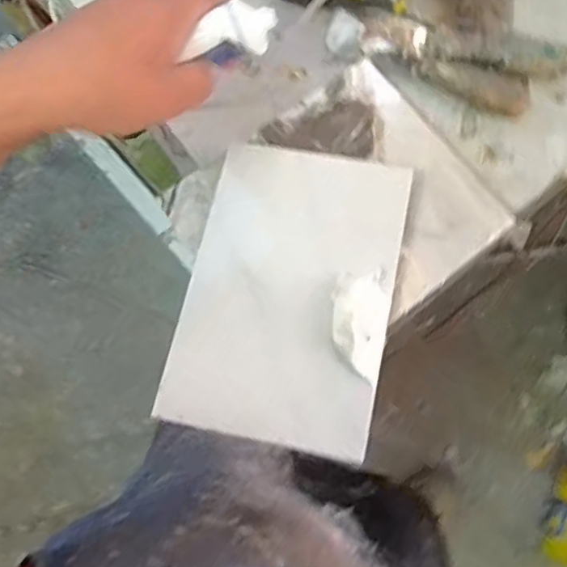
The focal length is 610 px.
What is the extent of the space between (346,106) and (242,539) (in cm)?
29.5

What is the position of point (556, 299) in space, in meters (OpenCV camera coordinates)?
(0.626, 0.038, 1.362)

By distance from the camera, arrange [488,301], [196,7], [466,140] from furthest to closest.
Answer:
1. [488,301]
2. [466,140]
3. [196,7]

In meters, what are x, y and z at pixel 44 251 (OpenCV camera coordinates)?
(-0.537, -0.089, 1.513)

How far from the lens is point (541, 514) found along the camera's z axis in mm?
1318

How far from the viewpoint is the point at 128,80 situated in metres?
0.333

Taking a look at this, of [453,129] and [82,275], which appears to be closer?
[453,129]

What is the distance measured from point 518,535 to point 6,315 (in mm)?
1206

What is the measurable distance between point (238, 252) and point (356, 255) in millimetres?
81

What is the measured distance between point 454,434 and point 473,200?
3.628ft

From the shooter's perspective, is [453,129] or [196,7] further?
[453,129]

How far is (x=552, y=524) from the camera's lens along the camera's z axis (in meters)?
1.276

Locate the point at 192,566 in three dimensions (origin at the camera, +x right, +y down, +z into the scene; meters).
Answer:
(-0.045, 0.146, 0.375)

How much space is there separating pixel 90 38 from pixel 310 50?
0.198 meters

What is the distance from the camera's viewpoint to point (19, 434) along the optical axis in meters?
1.509

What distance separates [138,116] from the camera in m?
0.354

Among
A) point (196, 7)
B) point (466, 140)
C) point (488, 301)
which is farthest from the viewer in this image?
point (488, 301)

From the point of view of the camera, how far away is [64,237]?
4.982ft

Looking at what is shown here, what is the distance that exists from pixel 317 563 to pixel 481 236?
0.228 metres

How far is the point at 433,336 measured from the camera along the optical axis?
56.50 inches

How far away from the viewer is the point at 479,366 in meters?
1.419

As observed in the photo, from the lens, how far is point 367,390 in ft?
1.283
